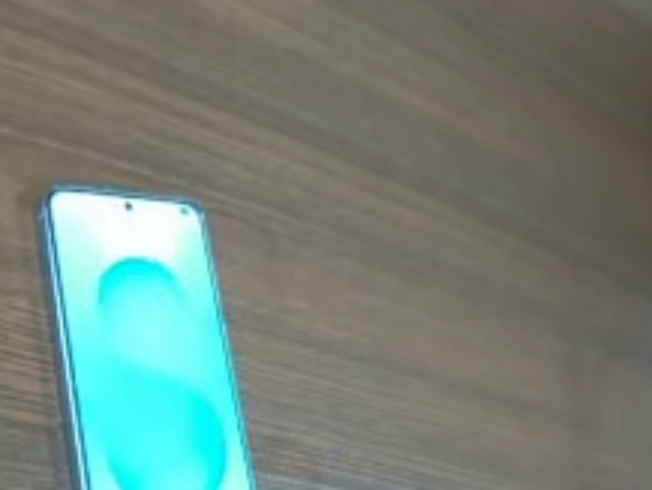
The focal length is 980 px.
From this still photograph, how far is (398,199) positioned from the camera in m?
0.49

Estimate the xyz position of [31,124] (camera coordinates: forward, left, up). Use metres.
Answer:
(0.350, 0.108, 0.044)

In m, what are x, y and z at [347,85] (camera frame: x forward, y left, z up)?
(0.494, -0.008, 0.077)

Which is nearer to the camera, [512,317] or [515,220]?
[512,317]

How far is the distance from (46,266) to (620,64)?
1.672 feet

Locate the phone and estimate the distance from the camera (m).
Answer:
(157, 401), 0.331 m

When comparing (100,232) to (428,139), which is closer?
(100,232)

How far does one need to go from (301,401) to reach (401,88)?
20.3 centimetres

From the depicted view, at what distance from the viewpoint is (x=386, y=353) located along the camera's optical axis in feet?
1.44

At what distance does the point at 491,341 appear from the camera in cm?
49.5

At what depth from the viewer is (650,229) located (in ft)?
2.16

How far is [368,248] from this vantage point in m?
0.46

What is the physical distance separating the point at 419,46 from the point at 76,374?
310 mm

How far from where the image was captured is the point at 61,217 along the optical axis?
0.34 meters

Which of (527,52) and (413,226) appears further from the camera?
(527,52)

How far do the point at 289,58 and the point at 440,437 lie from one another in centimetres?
18.8

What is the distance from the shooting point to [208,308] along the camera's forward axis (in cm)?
36.4

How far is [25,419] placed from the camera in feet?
0.99
